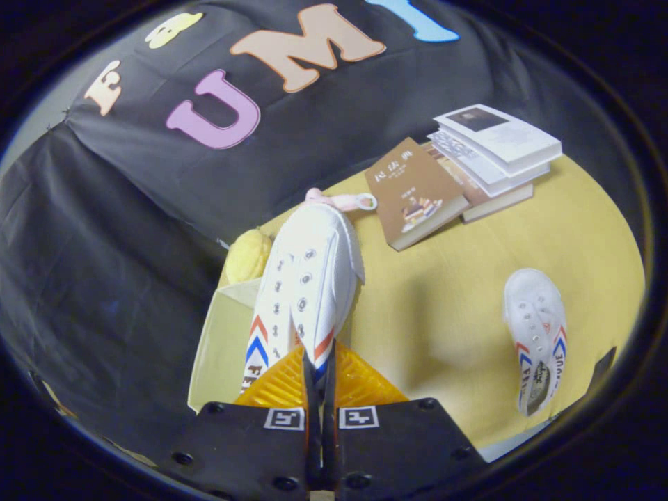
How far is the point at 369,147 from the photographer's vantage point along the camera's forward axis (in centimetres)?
68.4

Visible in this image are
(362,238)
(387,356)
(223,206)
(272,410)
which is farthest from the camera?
(223,206)

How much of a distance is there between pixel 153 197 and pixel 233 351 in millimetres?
873

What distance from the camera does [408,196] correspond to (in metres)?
0.414

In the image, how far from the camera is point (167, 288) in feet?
2.330

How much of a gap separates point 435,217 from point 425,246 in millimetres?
68

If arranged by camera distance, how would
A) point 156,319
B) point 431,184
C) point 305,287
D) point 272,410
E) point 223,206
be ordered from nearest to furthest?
point 272,410 < point 305,287 < point 431,184 < point 156,319 < point 223,206

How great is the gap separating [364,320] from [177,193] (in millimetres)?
906

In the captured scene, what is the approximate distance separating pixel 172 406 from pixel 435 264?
98.1 centimetres

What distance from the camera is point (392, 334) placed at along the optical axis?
33.6cm

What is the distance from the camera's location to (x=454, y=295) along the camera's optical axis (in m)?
0.313

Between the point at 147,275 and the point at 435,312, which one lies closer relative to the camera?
the point at 435,312

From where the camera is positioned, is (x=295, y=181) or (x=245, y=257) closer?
(x=245, y=257)

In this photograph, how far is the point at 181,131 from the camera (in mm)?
564

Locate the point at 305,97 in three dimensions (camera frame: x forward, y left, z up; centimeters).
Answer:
(53.3, 7.7, 53.1)

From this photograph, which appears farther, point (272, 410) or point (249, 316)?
point (249, 316)

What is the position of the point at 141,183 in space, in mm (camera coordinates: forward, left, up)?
(685, 826, 351)

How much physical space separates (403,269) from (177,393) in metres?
0.899

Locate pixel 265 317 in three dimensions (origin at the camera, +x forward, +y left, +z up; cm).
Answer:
(15.1, 4.9, -5.5)

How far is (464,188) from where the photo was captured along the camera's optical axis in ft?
1.214

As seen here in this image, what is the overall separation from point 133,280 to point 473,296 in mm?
1002

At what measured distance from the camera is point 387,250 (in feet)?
1.436

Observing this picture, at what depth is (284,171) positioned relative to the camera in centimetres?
74.9
